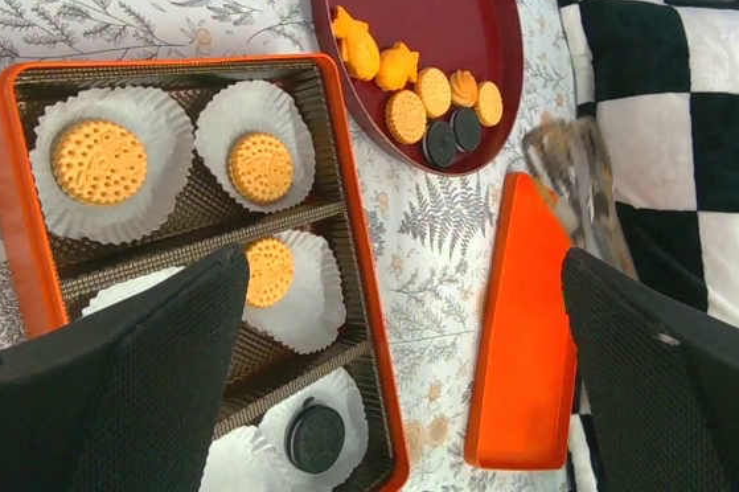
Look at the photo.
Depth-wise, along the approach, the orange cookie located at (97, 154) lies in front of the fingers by 12.8 cm.
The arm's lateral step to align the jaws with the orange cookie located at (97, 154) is 17.1 cm to the left.
